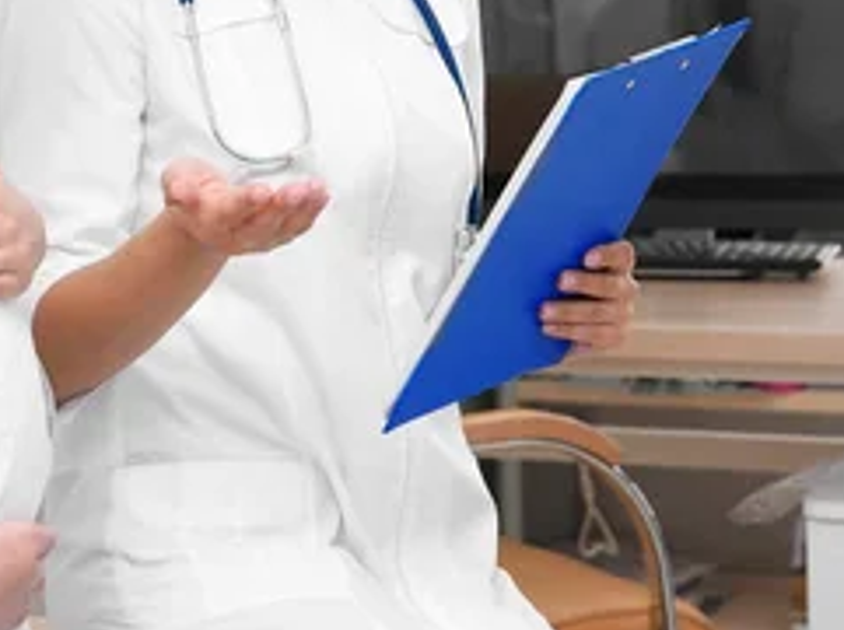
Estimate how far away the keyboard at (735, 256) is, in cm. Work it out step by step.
Edges: (634, 252), (836, 256)
Actual size: about 24.5 cm
Size in the image = sqrt((836 - 634)^2 + (256 - 252)^2) = 202 px
Focal length: about 2650 px
Depth = focal length * actual size / size in the image = 2650 * 24.5 / 202 = 321.4 cm
